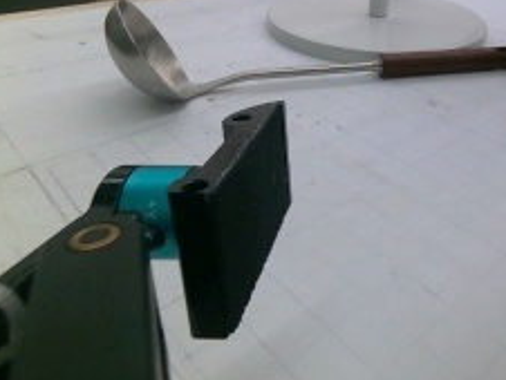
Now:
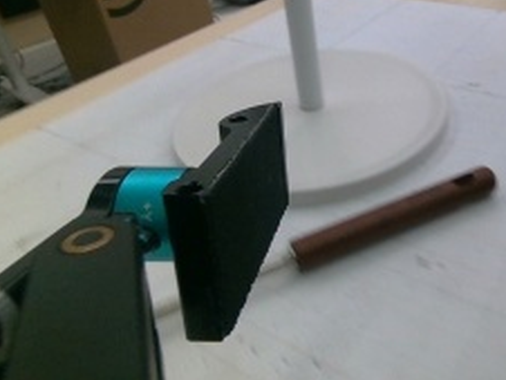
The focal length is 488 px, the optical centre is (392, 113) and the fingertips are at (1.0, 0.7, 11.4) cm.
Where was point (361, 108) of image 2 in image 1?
[418, 24]
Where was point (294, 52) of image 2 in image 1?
out of view
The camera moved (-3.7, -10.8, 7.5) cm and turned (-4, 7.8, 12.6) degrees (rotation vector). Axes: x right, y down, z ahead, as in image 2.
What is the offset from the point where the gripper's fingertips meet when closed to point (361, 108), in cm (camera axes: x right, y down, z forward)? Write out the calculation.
Match in image 1: (418, 24)
Lens distortion: small
Corrected for the turn = (418, 24) rotated by (4, -7.8, -12.6) degrees = (328, -8)
Shift in y = -8 - 108 = -116 px
Pixels from centre = -8 - 113 = -121 px
Depth = (focal length * move down - pixels from centre * move ahead) / shift = (488 * (-10.8) - (-121) * 7.5) / (-116) = (-5270.4 - (-907.5)) / (-116) = -4362.9 / (-116) = 37.6 cm
Right of the camera = (x - centre x) * depth / focal length = (361 - 392) * 37.6 / 488 = -2.4 cm
Down from the camera = (y - centre y) * depth / focal length = (108 - 113) * 37.6 / 488 = -0.4 cm
Offset = (right, down, depth) - fingertips = (-2.4, -0.4, 37.6) - (1.0, 0.7, 11.4) = (-3.4, -1.1, 26.2) cm
Is that point where the fingertips would close? no
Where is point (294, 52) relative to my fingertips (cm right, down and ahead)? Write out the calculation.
Match in image 1: out of view, so can't triangulate
Estimated depth ~ 35.1 cm
Right of the camera = (x - centre x) * depth / focal length = (294 - 392) * 35.1 / 488 = -7.0 cm
Down from the camera = (y - centre y) * depth / focal length = (52 - 113) * 35.1 / 488 = -4.4 cm
Offset = (right, down, depth) - fingertips = (-7.0, -4.4, 35.1) - (1.0, 0.7, 11.4) = (-8.0, -5.1, 23.7) cm
Is that point where the fingertips would close? no
